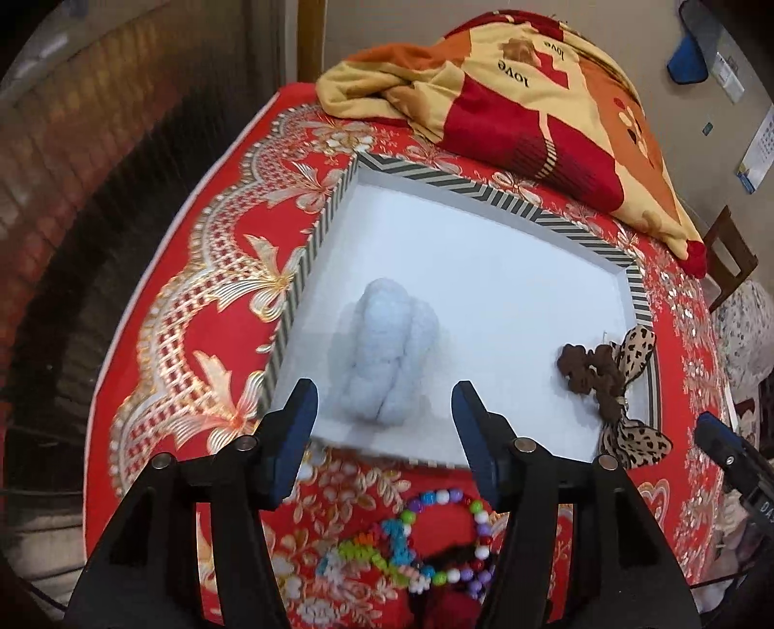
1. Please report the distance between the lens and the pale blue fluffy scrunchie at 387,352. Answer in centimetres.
Approximately 15.8 cm
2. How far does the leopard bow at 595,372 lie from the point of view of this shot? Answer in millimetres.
Approximately 198 mm
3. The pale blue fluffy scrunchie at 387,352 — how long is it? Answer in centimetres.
Approximately 7.6 cm
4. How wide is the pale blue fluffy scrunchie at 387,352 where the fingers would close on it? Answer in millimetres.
Approximately 41 mm
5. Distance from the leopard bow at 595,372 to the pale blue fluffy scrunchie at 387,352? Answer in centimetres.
Approximately 17.9 cm
